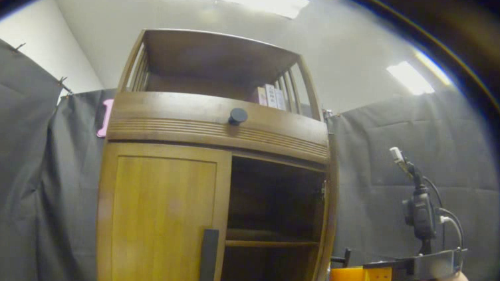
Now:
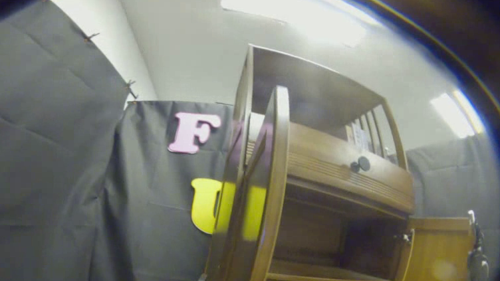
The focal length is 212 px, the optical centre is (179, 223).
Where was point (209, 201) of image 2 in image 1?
hidden
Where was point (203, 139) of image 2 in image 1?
hidden
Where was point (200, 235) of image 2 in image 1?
hidden
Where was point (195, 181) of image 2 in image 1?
hidden
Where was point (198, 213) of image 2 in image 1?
hidden
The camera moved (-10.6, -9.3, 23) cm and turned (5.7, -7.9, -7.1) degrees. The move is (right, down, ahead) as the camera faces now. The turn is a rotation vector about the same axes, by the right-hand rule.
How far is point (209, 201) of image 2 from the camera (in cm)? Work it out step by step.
Same point in image 1: hidden, so can't triangulate
Depth ~ 125.9 cm
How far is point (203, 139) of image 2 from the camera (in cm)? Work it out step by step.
Same point in image 1: hidden, so can't triangulate
Depth ~ 133.5 cm
